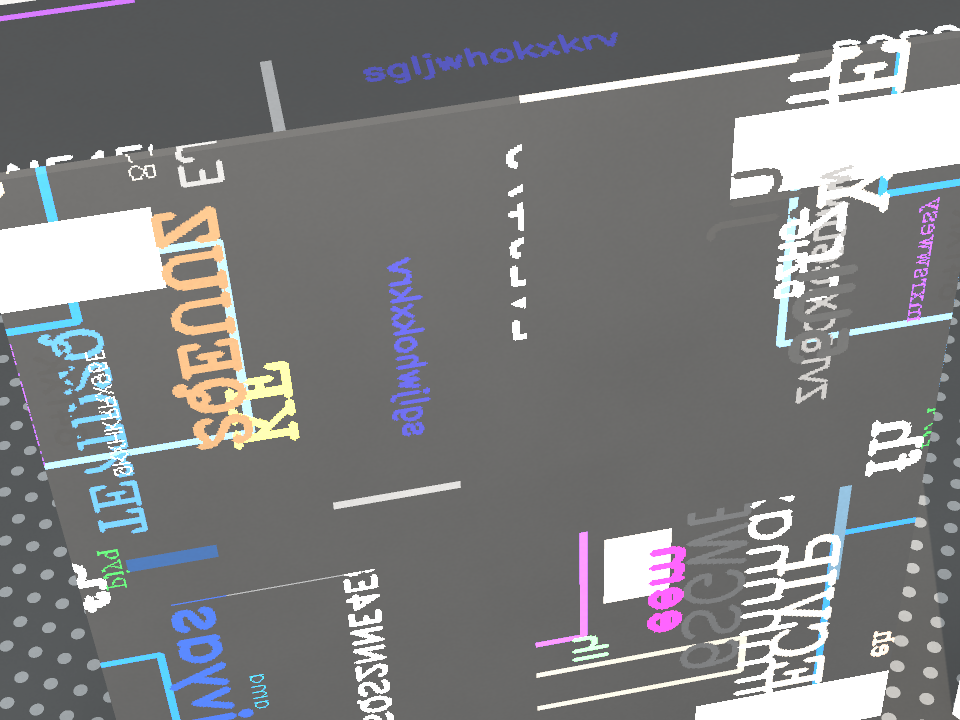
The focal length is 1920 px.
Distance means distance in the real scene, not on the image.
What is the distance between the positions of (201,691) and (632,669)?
89 mm

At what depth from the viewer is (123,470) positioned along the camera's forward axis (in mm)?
331

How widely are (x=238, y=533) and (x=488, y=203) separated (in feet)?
0.27

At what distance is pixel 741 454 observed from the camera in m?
0.36

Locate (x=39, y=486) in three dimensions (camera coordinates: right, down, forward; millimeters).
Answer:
(-120, 34, 522)

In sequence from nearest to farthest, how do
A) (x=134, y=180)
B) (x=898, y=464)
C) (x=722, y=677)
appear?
1. (x=134, y=180)
2. (x=898, y=464)
3. (x=722, y=677)

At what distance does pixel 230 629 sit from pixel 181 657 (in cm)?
1.2

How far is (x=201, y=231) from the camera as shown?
30.0 centimetres

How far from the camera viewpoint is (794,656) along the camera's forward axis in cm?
40.8

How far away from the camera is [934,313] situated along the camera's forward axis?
0.34 metres

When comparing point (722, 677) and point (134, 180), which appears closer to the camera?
point (134, 180)

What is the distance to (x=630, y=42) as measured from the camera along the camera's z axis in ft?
1.00

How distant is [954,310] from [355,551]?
26.4cm

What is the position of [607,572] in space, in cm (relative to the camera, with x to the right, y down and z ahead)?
(2.5, 4.2, 37.6)

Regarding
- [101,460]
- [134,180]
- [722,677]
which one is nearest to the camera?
[134,180]

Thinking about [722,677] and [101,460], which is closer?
[101,460]

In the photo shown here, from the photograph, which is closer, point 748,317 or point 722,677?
point 748,317

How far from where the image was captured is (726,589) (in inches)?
15.25

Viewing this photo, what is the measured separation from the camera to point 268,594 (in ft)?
1.18

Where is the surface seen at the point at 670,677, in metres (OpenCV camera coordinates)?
(0.040, 0.067, 0.404)

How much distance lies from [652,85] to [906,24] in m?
0.04

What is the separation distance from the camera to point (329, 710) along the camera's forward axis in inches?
15.30

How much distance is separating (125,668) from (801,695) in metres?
0.15
